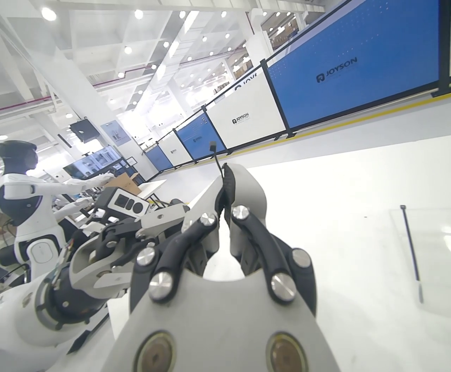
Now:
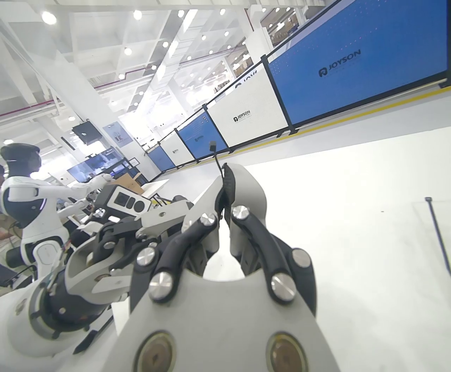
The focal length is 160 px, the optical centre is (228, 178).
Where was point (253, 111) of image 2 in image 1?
[252, 114]
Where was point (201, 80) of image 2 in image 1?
[201, 80]
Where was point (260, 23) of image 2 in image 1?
[260, 26]
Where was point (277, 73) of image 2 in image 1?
[275, 77]
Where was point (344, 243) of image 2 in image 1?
[330, 246]
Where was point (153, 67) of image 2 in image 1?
[153, 66]
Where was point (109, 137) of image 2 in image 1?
[107, 136]
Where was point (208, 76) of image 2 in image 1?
[208, 77]
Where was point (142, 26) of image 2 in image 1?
[143, 25]
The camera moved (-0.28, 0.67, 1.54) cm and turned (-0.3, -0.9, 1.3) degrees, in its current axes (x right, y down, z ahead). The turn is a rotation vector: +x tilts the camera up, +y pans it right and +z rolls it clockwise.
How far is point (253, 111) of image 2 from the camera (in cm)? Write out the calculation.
Same point in image 1: (252, 114)
Lens distortion: small
With the camera's turn undone = (252, 114) rotated by (0.3, 0.9, -1.3) degrees = (253, 112)
Shift in y = 112 - 111 = 1 px, too small to triangulate
Depth ≈ 255.9 cm
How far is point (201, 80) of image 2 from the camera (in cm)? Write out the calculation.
Same point in image 1: (201, 80)
Lens distortion: small
With the camera's turn undone = (201, 80) rotated by (0.3, 0.9, -1.3) degrees = (201, 80)
Shift in x = 201 - 201 = 0 px, too small to triangulate
Depth ≈ 560.6 cm
